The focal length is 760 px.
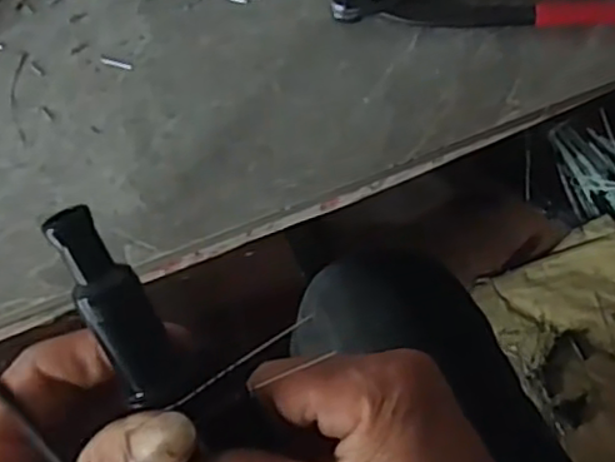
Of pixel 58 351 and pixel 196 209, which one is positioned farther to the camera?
pixel 196 209

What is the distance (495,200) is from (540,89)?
792 mm

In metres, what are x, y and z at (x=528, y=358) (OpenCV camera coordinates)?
(0.323, 0.186, 1.094)

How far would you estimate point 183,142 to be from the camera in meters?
0.372

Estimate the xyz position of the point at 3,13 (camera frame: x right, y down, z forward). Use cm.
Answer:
(-15.9, -11.5, 41.5)

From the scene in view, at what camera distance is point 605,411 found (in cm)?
105.5

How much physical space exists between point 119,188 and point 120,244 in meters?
0.028

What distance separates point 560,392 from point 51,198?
0.888 metres

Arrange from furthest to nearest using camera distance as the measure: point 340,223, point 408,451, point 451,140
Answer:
point 340,223
point 451,140
point 408,451

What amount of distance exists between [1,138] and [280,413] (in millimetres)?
223

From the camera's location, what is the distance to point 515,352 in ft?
3.610

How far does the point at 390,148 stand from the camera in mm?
357

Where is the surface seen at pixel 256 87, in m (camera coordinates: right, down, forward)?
(-0.025, -0.072, 0.379)

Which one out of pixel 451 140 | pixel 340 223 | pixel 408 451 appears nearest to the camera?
pixel 408 451

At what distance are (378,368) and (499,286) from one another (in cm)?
93.1

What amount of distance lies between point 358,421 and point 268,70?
0.671 feet

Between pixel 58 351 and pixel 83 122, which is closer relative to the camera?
pixel 58 351

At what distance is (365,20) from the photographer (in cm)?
38.0

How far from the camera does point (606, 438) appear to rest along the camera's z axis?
3.424 ft

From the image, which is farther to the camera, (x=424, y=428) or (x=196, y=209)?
(x=196, y=209)

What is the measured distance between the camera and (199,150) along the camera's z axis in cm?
36.9

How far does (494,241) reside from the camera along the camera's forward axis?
1138mm

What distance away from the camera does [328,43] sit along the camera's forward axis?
38.0 cm
